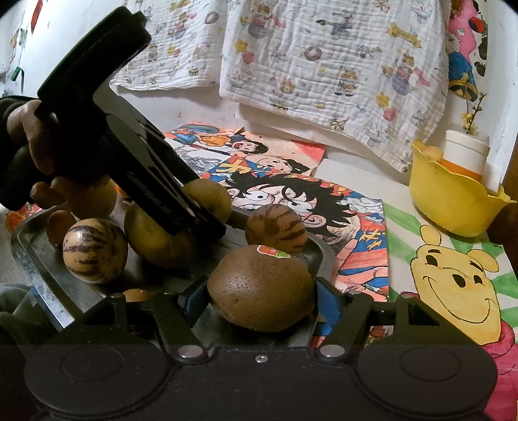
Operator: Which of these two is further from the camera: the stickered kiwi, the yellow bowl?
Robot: the yellow bowl
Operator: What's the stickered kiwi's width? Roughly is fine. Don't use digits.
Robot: fifty-six millimetres
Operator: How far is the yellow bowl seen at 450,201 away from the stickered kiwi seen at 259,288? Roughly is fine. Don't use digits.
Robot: three hundred sixteen millimetres
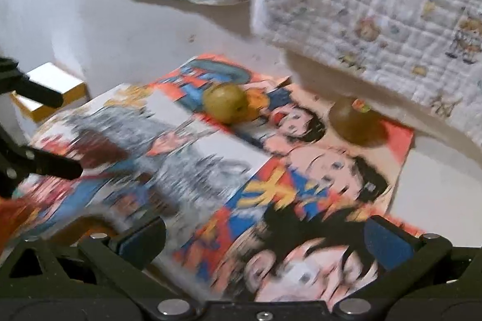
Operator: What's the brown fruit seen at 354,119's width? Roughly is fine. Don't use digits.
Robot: fifty-two millimetres
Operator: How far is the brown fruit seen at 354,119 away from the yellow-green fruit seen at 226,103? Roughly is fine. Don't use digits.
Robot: one hundred fifty-seven millimetres
